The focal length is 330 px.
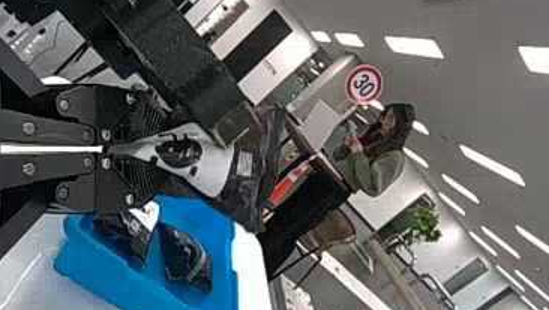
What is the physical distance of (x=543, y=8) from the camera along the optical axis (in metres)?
2.23

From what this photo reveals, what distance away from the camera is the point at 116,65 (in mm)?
223

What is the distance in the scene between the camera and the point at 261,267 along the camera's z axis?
76.8cm

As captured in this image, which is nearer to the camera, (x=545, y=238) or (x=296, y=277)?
(x=296, y=277)

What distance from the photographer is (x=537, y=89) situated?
2.92 meters

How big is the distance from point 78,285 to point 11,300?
0.07 m

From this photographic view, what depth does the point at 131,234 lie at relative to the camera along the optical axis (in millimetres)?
435

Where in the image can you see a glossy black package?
[251,174]

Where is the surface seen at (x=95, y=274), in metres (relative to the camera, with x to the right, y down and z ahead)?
(-0.189, 0.127, 0.343)

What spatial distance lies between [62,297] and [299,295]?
2654 mm

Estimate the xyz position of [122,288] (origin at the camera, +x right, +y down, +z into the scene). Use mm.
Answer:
(-166, 145, 354)

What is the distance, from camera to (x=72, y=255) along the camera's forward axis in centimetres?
32.8

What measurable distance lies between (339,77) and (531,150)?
373.4 centimetres

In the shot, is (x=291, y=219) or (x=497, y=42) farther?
(x=497, y=42)

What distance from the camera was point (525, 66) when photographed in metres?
2.77

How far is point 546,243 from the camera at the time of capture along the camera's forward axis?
18.669 feet

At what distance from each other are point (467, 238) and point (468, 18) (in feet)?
23.42

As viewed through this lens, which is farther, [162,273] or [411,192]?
[411,192]
